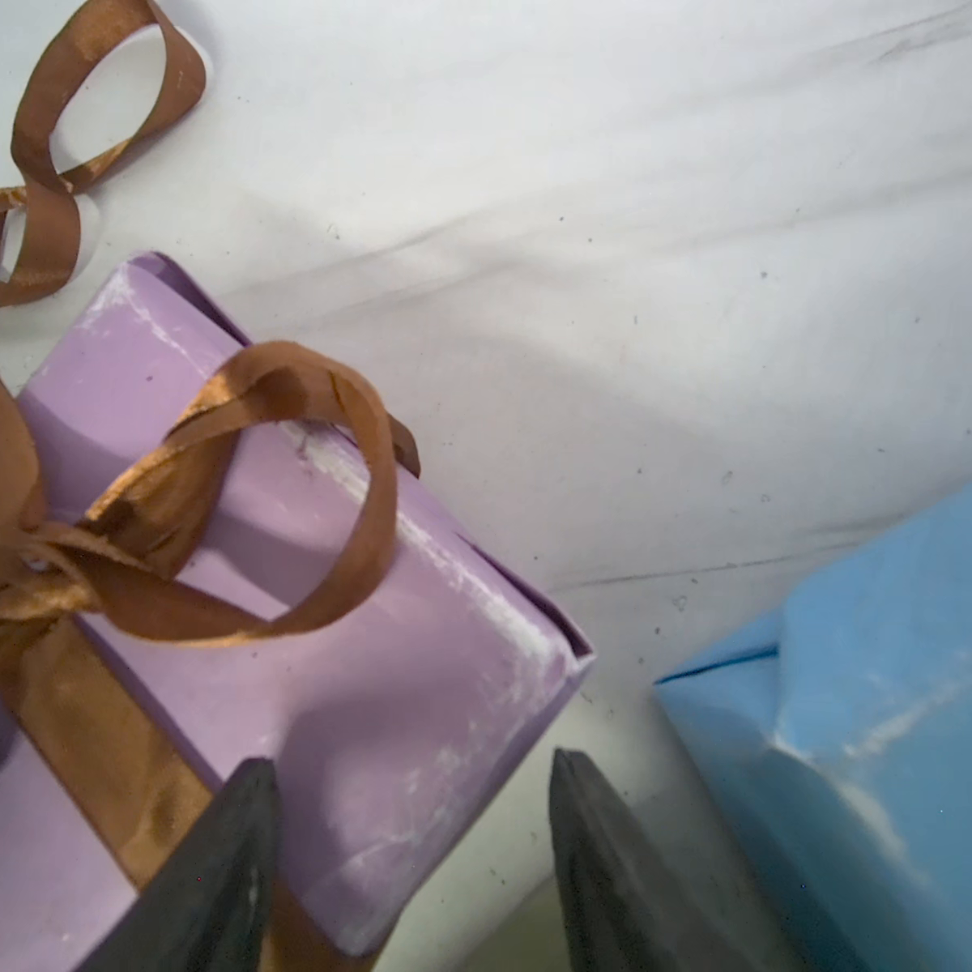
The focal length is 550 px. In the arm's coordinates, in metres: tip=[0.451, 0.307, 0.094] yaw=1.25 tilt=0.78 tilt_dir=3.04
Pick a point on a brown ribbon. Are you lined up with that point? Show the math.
Brown ribbon: at (10, 569)
Where the gripper would land if lowered straight down: (411, 786)
Offset right in the image ≈ -0.084 m
Offset up in the image ≈ 0.036 m
Image right, in the arm's axes = (cos(yaw), sin(yaw)) = (cos(1.25), sin(1.25)) = (0.315, 0.949)
Image up, in the arm's axes = (-sin(yaw), cos(yaw)) = (-0.949, 0.315)
Move = offset right × image right + offset up × image up = -0.084 × (0.315, 0.949) + 0.036 × (-0.949, 0.315) = (-0.061, -0.068) m
New position = tip + move = (0.451, 0.307) + (-0.061, -0.068) = (0.390, 0.239) m
Length of the move = √((-0.061)² + (-0.068)²) = 0.091 m
Lined up (within 0.02 m)? 0.091 ≥ 0.02, so no
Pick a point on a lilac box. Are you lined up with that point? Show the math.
Lilac box: at (398, 710)
Where the gripper would land if lowered straight down: (411, 786)
Offset right in the image ≈ -0.001 m
Offset up in the image ≈ 0.012 m
Image right, in the arm's axes = (cos(yaw), sin(yaw)) = (cos(1.25), sin(1.25)) = (0.315, 0.949)
Image up, in the arm's axes = (-sin(yaw), cos(yaw)) = (-0.949, 0.315)
Move = offset right × image right + offset up × image up = -0.001 × (0.315, 0.949) + 0.012 × (-0.949, 0.315) = (-0.012, 0.003) m
New position = tip + move = (0.451, 0.307) + (-0.012, 0.003) = (0.439, 0.310) m
Length of the move = √((-0.012)² + 0.003²) = 0.012 m
Lined up (within 0.02 m)? 0.012 < 0.02, so yes
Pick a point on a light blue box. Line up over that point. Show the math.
Light blue box: at (939, 731)
Where the gripper would land if lowered straight down: (411, 786)
Offset right in the image ≈ 0.077 m
Offset up in the image ≈ 0.011 m
Image right, in the arm's axes = (cos(yaw), sin(yaw)) = (cos(1.25), sin(1.25)) = (0.315, 0.949)
Image up, in the arm's axes = (-sin(yaw), cos(yaw)) = (-0.949, 0.315)
Move = offset right × image right + offset up × image up = 0.077 × (0.315, 0.949) + 0.011 × (-0.949, 0.315) = (0.014, 0.077) m
New position = tip + move = (0.451, 0.307) + (0.014, 0.077) = (0.465, 0.384) m
Length of the move = √(0.014² + 0.077²) = 0.078 m
Lined up before moving (within 0.02 m)? 0.078 ≥ 0.02, so no
